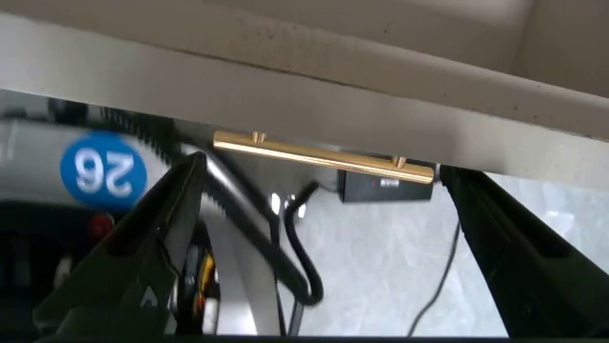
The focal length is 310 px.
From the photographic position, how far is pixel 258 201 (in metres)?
0.46

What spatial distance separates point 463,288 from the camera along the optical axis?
84.0 centimetres

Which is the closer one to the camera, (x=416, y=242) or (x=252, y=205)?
(x=252, y=205)

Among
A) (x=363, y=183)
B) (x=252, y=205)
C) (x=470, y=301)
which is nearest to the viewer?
(x=252, y=205)

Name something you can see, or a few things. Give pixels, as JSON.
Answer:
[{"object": "brass handle", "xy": [324, 157]}]

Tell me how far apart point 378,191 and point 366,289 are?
0.961 feet

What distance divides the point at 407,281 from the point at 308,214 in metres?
0.34

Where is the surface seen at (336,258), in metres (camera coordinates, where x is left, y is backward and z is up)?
(-0.084, -0.753, -0.213)

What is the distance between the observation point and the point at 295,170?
65.2 centimetres

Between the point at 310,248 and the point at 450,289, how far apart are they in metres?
0.42

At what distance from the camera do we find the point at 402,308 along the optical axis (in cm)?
84.6

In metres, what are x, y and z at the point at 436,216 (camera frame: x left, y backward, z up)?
(-0.318, -0.738, -0.110)

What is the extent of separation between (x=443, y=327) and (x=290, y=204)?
61.8cm

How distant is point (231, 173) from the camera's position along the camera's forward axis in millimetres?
423

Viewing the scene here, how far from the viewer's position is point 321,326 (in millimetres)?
829

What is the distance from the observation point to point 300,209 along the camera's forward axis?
2.252ft

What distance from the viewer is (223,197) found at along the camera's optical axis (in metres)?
0.42
